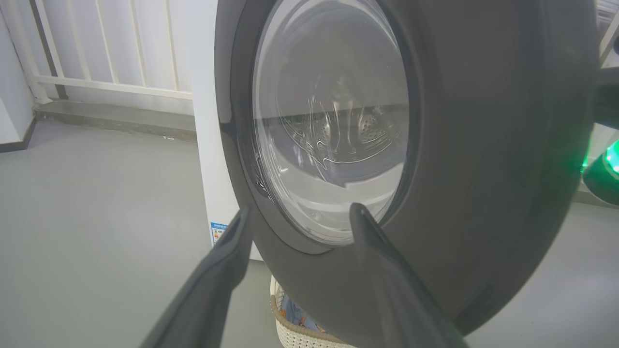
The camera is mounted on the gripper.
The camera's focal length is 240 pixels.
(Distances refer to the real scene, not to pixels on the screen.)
Distance (the spot at pixel (66,41), the spot at pixel (105,310)) - 1609 mm
dist the spot at pixel (63,298) to the spot at pixel (129,248) - 181 mm
the spot at pixel (66,41) depth value - 1248 mm
